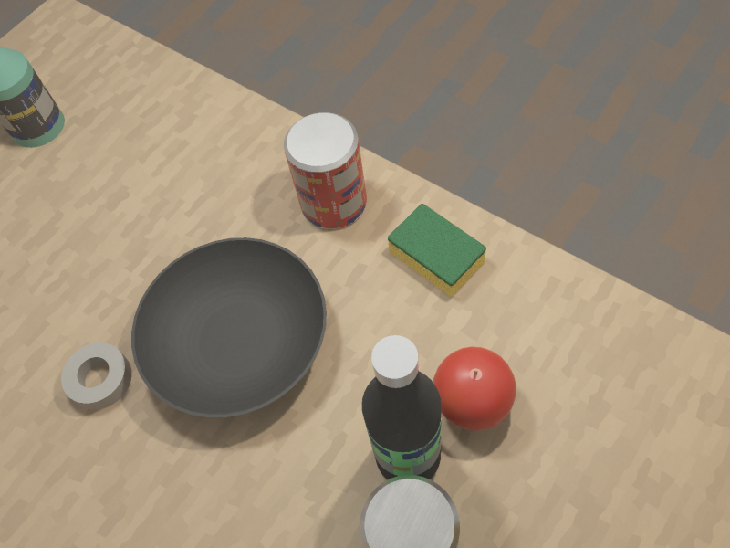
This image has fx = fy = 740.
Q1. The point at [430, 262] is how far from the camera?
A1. 29.1 inches

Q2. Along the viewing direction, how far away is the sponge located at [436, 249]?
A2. 29.4 inches

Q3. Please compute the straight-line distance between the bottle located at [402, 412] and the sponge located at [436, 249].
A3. 10.3 inches

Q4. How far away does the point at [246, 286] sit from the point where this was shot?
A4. 30.4 inches

